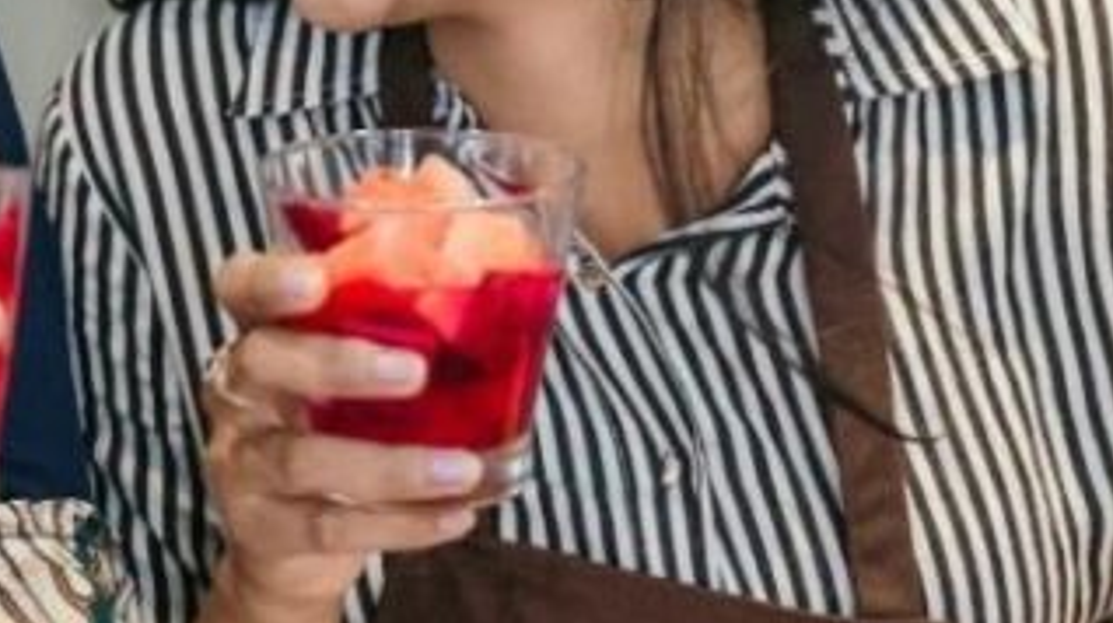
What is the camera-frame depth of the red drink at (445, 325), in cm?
141.3
